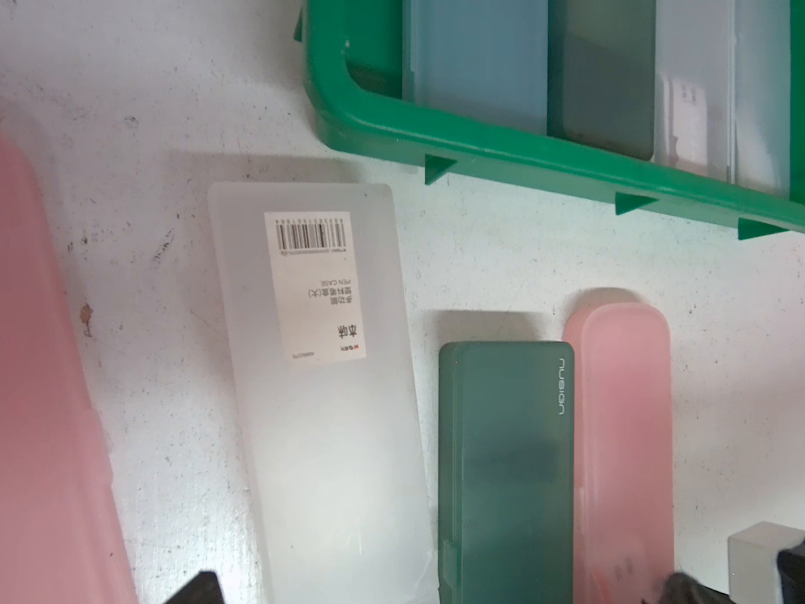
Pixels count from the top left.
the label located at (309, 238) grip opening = 3.1 cm
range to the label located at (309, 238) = 17.0 cm
